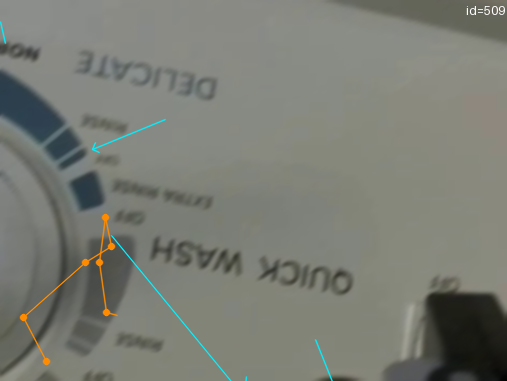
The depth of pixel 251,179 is 0.19 m.
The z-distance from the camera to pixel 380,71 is 0.20 m.
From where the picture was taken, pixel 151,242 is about 0.18 m away.
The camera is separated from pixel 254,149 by 0.19 m.
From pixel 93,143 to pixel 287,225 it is 0.05 m.
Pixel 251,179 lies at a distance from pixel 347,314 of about 0.04 m.
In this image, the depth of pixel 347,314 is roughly 0.18 m.
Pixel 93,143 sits 0.19 m from the camera.
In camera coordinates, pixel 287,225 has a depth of 0.19 m.
